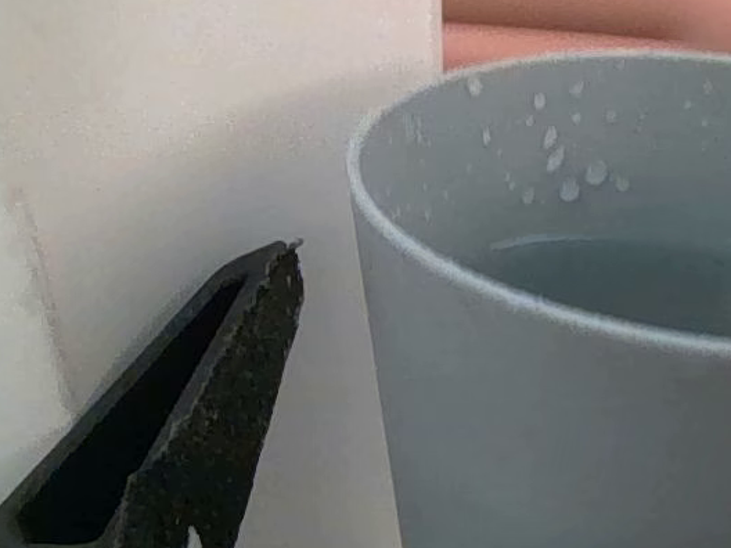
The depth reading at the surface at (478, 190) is 4.5 inches.
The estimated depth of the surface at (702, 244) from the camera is 4.7 inches.
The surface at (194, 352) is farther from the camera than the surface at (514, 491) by 1.4 inches.
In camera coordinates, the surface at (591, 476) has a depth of 2.7 inches.
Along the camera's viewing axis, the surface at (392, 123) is 4.0 inches out.
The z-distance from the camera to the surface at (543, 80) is 4.5 inches.
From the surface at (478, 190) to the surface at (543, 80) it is 0.6 inches.
